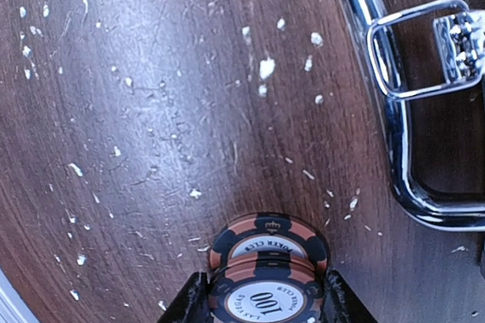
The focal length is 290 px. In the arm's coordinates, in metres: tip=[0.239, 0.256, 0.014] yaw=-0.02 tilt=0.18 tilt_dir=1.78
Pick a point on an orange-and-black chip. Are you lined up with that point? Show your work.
Orange-and-black chip: at (266, 295)
Where the gripper would land: (266, 285)
Gap right in the picture ≈ 0.001 m
Gap up in the picture ≈ 0.010 m (measured in the arm's xy plane; from this camera angle, the point appears below the landing spot)
Picture right, in the arm's axes = (cos(yaw), sin(yaw)) = (cos(-0.02), sin(-0.02)) = (1.000, -0.020)
Picture up, in the arm's axes = (-sin(yaw), cos(yaw)) = (0.020, 1.000)
Move = gap right * picture right + gap up * picture up = 0.001 * (1.000, -0.020) + 0.010 * (0.020, 1.000) = (0.001, 0.010) m
New position = tip + move = (0.239, 0.256) + (0.001, 0.010) = (0.240, 0.266) m
Length of the move = sqrt(0.001^2 + 0.010^2) = 0.010 m
Lined up (within 0.02 m)? 0.010 < 0.02, so yes
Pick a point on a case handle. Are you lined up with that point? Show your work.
Case handle: at (394, 97)
Where the gripper would land: (266, 285)
Gap right in the picture ≈ 0.032 m
Gap up in the picture ≈ 0.067 m
Picture right, in the arm's axes = (cos(yaw), sin(yaw)) = (cos(-0.02), sin(-0.02)) = (1.000, -0.020)
Picture up, in the arm's axes = (-sin(yaw), cos(yaw)) = (0.020, 1.000)
Move = gap right * picture right + gap up * picture up = 0.032 * (1.000, -0.020) + 0.067 * (0.020, 1.000) = (0.033, 0.066) m
New position = tip + move = (0.239, 0.256) + (0.033, 0.066) = (0.272, 0.322) m
Length of the move = sqrt(0.033^2 + 0.066^2) = 0.074 m
Lined up (within 0.02 m)? 0.074 >= 0.02, so no
